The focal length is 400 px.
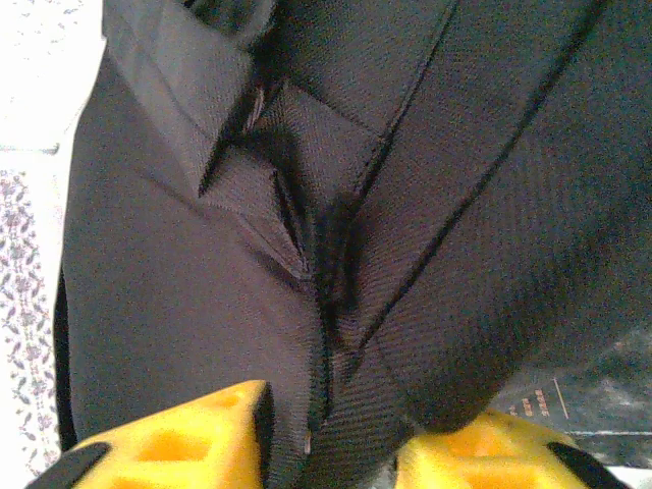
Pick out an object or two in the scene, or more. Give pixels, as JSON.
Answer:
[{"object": "black bag fabric", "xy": [336, 255]}]

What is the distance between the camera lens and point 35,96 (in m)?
0.60

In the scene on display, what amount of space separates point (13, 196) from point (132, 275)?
697mm

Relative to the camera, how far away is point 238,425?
0.07 m

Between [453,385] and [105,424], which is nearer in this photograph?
[453,385]

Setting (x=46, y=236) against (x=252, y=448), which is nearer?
(x=252, y=448)

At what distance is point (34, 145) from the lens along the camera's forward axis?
0.74 m

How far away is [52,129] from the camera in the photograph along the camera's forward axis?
0.70 meters

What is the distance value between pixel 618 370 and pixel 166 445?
0.18 meters

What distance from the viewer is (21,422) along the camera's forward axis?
658mm

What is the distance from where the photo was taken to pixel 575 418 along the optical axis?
181 mm

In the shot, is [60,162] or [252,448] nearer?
[252,448]

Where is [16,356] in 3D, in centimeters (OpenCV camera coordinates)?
(-52.5, 18.2, 67.2)

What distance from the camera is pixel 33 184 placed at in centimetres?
74.8

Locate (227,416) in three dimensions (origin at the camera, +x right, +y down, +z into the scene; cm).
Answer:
(-1.8, 3.1, 7.3)

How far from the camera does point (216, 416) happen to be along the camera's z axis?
0.07 meters

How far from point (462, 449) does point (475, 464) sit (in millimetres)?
11

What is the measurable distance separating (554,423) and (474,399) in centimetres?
15.6
